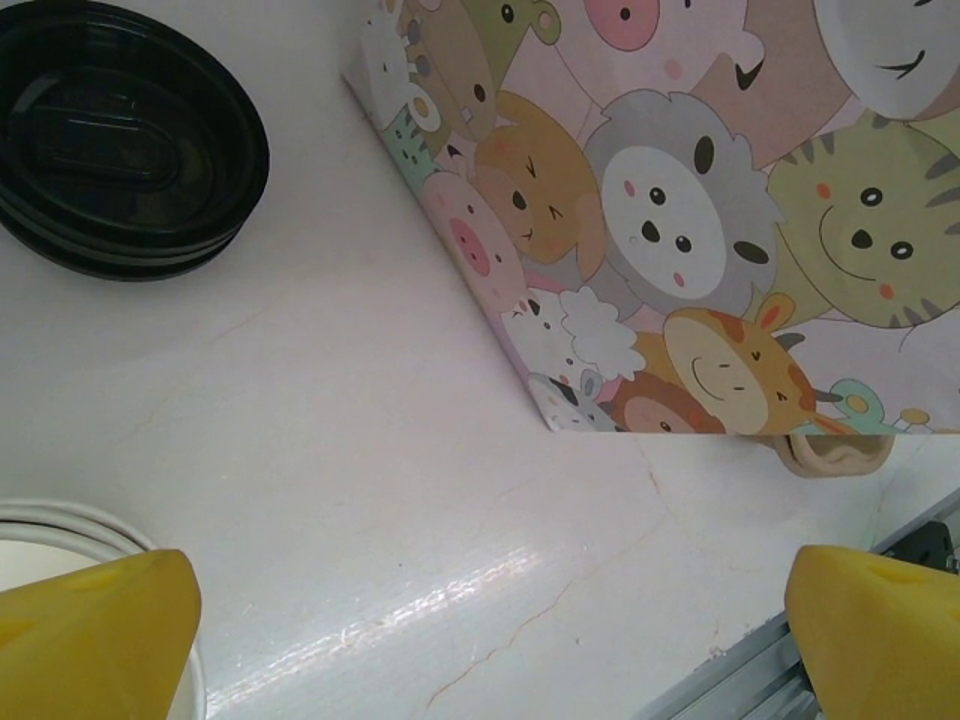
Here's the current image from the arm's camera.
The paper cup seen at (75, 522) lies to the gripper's left.
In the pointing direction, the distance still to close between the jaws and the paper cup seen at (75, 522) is three inches.
